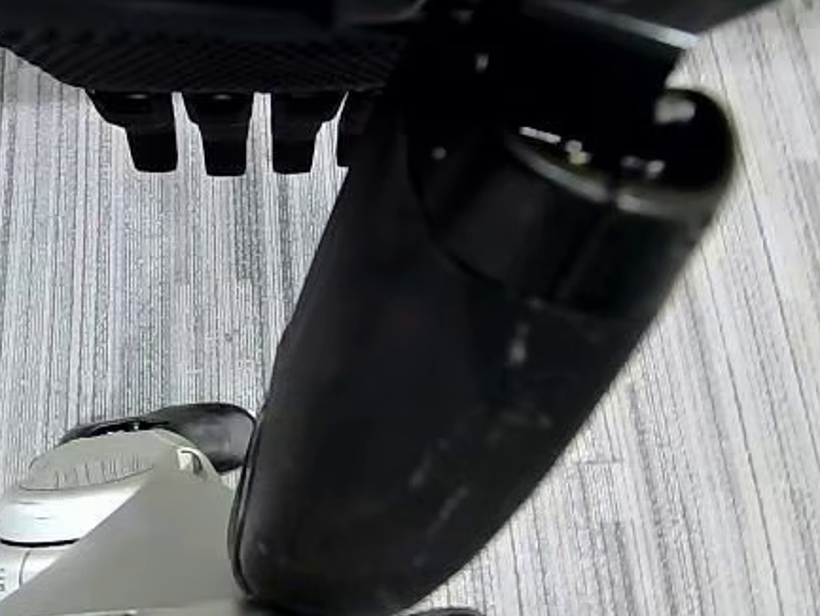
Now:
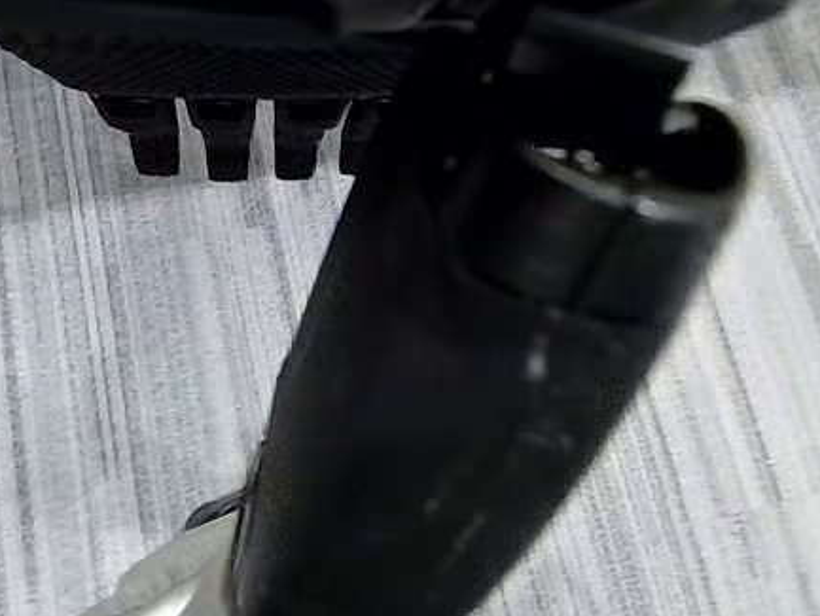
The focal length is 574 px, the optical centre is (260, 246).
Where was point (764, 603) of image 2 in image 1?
out of view
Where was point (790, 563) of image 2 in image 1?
out of view
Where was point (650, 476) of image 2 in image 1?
out of view
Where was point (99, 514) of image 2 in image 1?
hidden
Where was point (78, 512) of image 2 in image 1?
hidden
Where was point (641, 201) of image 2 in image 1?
on the gripper
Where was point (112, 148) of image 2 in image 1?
hidden
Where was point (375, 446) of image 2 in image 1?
on the gripper
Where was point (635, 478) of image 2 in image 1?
out of view
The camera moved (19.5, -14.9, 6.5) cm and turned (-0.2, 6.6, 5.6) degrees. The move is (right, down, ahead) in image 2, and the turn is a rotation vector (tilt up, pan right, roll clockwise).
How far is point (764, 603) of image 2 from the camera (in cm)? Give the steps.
Same point in image 1: out of view, so can't triangulate
Estimated depth ≈ 55.6 cm
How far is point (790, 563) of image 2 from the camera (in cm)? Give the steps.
Same point in image 1: out of view, so can't triangulate
Estimated depth ≈ 56.7 cm
